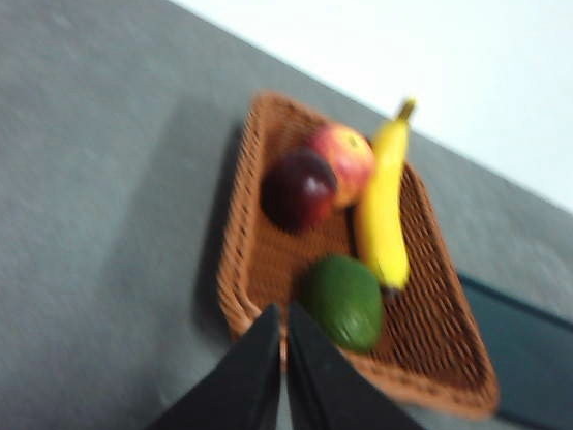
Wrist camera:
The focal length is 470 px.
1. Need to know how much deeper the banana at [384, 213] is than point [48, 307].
16.1 cm
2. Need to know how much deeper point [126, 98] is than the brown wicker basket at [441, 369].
9.3 cm
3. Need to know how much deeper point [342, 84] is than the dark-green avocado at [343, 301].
43.4 cm
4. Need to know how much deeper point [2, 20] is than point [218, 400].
33.3 cm
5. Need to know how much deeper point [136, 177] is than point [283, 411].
7.2 cm
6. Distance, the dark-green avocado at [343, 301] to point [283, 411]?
7.5 cm
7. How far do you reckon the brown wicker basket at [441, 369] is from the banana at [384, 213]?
14.0 cm
